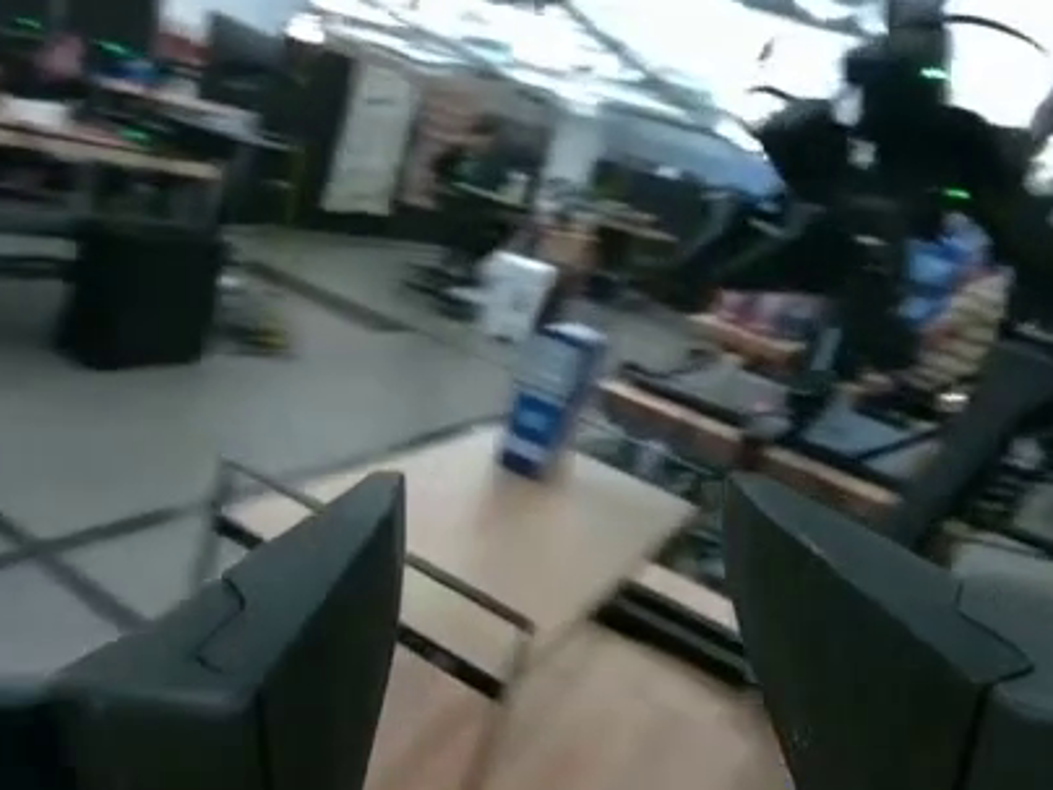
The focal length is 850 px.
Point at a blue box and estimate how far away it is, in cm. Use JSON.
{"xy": [564, 350], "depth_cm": 68.4}
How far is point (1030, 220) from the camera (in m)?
0.633
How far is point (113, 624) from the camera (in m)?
1.947
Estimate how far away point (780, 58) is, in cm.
484.1
